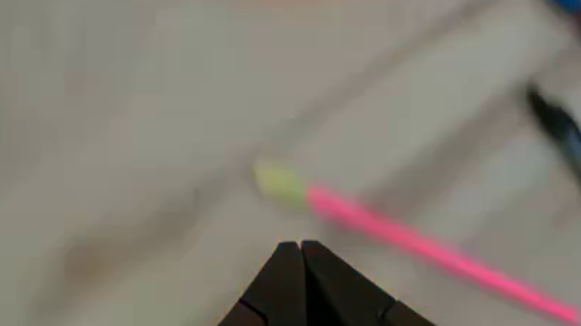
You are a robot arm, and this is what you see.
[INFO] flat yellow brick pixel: No flat yellow brick in view.
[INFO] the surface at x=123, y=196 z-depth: 19.6cm.
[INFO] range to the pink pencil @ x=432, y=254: 23.0cm.
